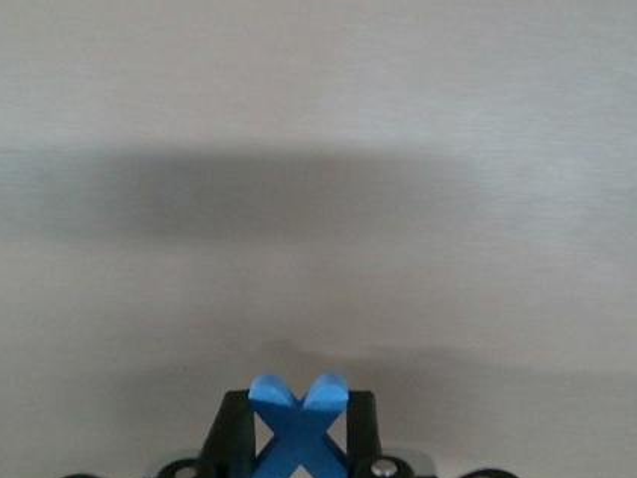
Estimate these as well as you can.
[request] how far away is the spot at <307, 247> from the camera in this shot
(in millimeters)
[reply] 194 millimeters
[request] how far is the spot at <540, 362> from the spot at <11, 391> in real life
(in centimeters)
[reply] 18.2 centimeters
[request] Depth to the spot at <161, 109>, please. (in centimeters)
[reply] 19.5 centimeters
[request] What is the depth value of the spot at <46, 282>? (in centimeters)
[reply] 20.6 centimeters
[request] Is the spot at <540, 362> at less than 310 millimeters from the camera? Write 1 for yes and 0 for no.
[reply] 1
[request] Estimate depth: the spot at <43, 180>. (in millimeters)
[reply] 202 millimeters
